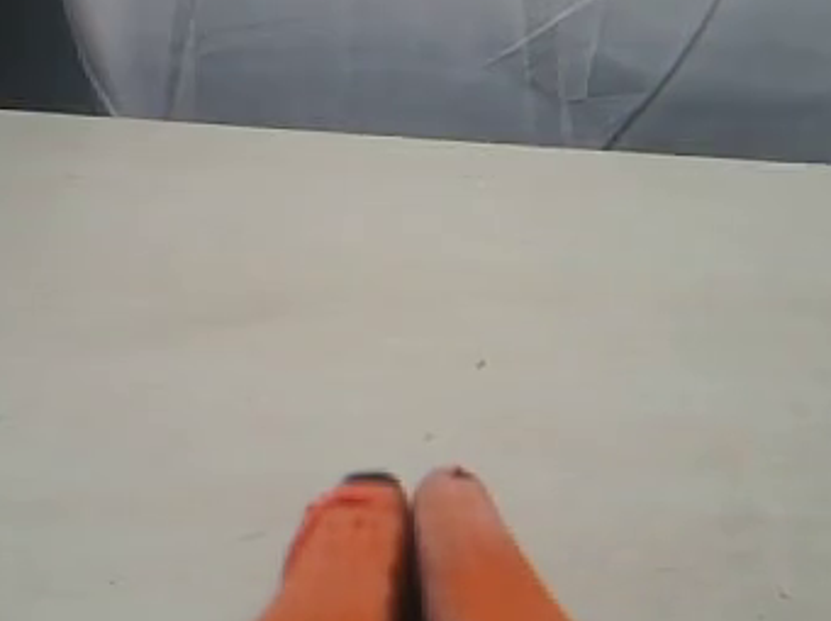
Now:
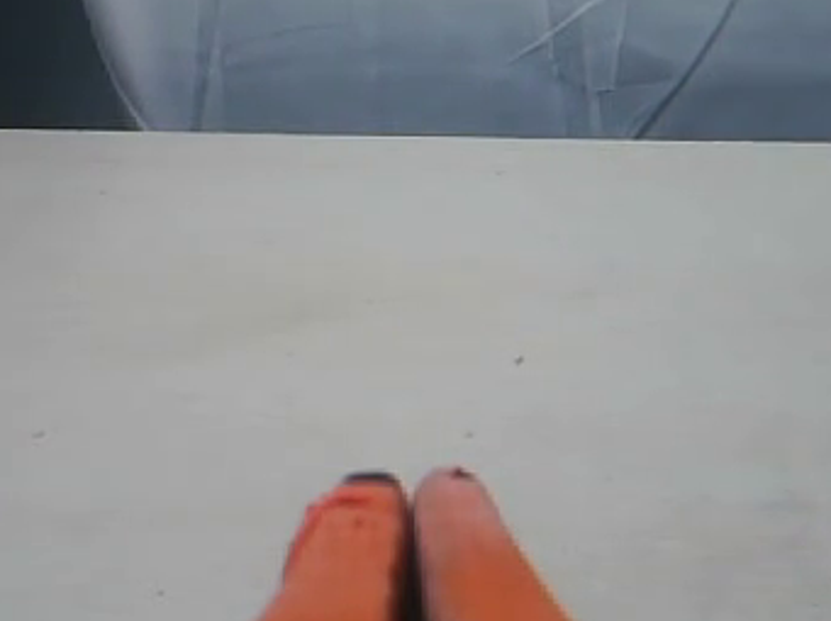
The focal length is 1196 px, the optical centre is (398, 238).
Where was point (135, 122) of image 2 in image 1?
[105, 107]
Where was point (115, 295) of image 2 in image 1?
[80, 283]
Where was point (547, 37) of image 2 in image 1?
[522, 43]
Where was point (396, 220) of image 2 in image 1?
[365, 219]
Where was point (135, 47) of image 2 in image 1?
[109, 32]
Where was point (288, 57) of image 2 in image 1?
[264, 50]
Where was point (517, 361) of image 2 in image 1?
[481, 366]
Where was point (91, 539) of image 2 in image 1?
[47, 528]
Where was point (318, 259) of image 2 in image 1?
[285, 255]
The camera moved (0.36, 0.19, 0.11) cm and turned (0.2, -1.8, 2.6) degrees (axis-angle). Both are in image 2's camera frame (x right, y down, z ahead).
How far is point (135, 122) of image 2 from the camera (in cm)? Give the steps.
Match in image 1: (105, 107)
Lens distortion: small
Without the rotation = (105, 107) rotated by (-0.2, 1.8, -2.6) degrees = (139, 125)
Parallax in x = 139 - 135 = 4 px, too small to triangulate
Depth by eye ≈ 81.1 cm
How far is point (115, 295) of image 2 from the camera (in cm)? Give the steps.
Match in image 1: (80, 283)
Lens distortion: small
Without the rotation = (80, 283) rotated by (-0.2, 1.8, -2.6) degrees = (122, 300)
Parallax in x = 122 - 115 = 7 px, too small to triangulate
Depth by eye ≈ 56.0 cm
